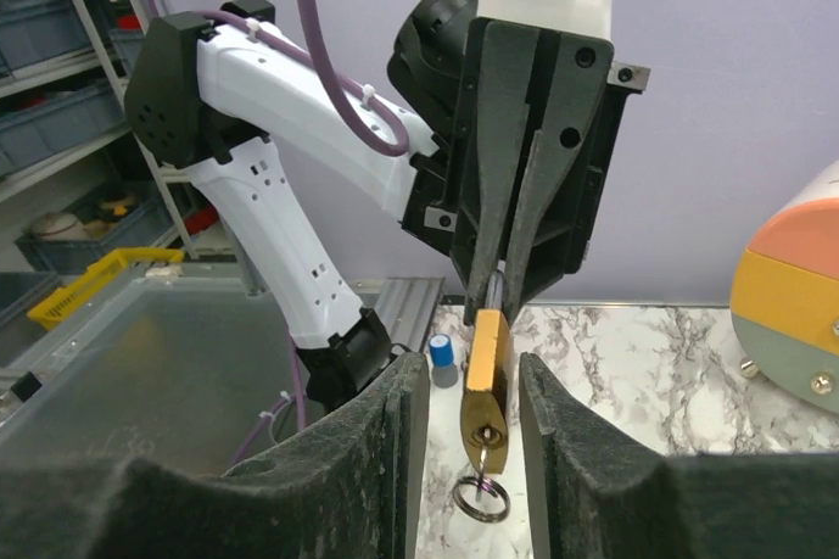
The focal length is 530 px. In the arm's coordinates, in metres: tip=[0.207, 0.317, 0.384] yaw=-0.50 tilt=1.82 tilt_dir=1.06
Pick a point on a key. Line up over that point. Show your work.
Key: at (481, 442)
Spot straight below the gripper: (472, 362)
Error right in the image ≈ 0.002 m
Error up in the image ≈ -0.017 m
Image right, in the arm's axes = (cos(yaw), sin(yaw)) = (cos(-0.50), sin(-0.50)) = (0.878, -0.479)
Image up, in the arm's axes = (-sin(yaw), cos(yaw)) = (0.479, 0.878)
Move = error right * image right + error up * image up = 0.002 * (0.878, -0.479) + (-0.017) * (0.479, 0.878) = (-0.006, -0.016) m
Goal = tip + move = (0.207, 0.317) + (-0.006, -0.016) = (0.201, 0.301) m
Distance to move = sqrt((-0.006)^2 + (-0.016)^2) = 0.017 m
Lined up to begin with (within 0.02 m)? 0.017 < 0.02, so yes
